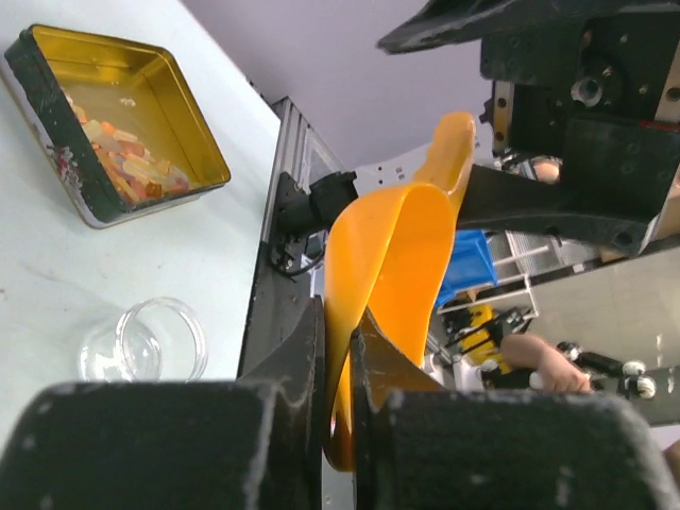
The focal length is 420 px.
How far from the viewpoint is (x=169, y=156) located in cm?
49.5

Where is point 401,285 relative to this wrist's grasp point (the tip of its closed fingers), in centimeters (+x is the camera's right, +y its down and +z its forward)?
(2.8, -0.5, 4.1)

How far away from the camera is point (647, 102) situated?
189 millimetres

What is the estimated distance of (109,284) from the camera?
38.5 centimetres

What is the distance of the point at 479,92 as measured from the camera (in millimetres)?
830

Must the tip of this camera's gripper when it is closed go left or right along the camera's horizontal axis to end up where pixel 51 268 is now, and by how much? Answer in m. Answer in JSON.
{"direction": "left", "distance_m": 0.243}

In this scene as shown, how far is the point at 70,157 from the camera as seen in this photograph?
361mm

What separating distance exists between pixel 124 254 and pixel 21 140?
12.8 centimetres

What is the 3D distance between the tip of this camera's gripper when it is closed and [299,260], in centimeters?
52.3

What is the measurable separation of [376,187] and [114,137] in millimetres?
325

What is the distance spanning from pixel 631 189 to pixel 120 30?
0.568m

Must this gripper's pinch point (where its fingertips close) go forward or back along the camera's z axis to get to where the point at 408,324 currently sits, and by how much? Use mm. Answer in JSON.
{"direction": "forward", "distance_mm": 30}

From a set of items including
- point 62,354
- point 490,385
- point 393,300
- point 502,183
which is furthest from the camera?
point 490,385

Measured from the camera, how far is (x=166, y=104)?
1.673 feet

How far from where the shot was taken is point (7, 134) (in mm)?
349

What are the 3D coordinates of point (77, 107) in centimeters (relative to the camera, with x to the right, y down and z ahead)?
(-26.2, -14.8, 40.3)

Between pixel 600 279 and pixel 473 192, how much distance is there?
4409 millimetres

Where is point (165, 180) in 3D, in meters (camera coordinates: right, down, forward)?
(-0.196, -0.086, 0.453)

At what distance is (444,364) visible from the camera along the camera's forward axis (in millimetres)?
1112

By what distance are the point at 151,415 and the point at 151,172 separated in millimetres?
455

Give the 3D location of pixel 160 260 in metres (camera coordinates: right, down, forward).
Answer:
(-0.197, 0.003, 0.445)

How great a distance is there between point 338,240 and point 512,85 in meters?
0.156

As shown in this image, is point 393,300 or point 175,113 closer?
point 393,300

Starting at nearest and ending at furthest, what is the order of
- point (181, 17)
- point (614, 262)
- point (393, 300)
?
point (393, 300), point (181, 17), point (614, 262)

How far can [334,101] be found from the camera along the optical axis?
85.3cm

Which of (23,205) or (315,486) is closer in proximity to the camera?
(315,486)

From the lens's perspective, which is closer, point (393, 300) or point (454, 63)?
point (393, 300)
